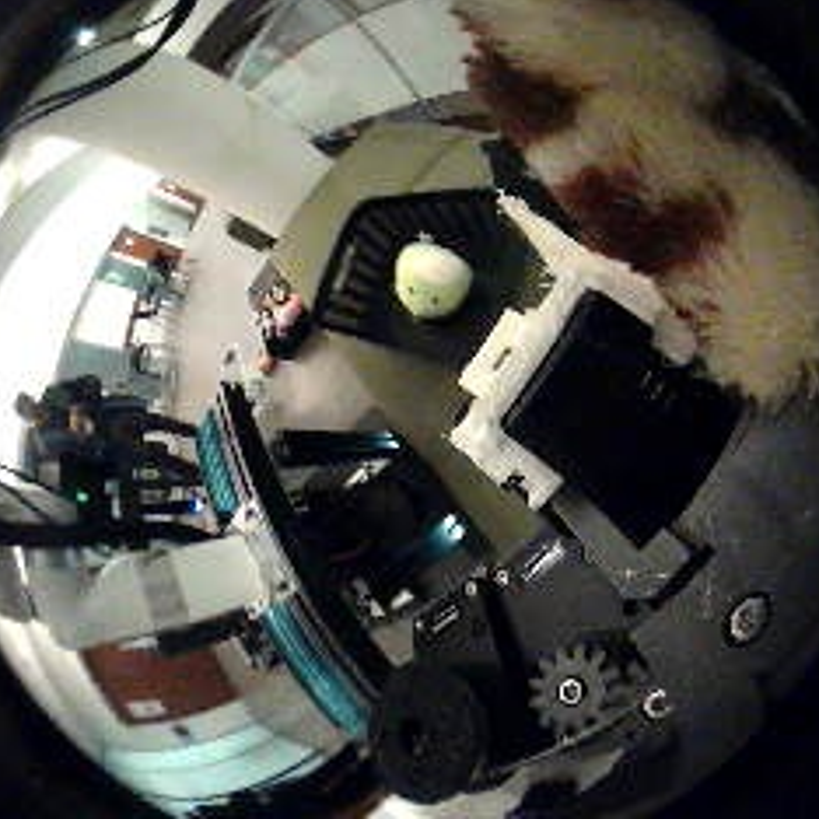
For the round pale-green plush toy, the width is 128 millimeters.
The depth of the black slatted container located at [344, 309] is 578 millimeters.
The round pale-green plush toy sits 413 millimeters from the camera.
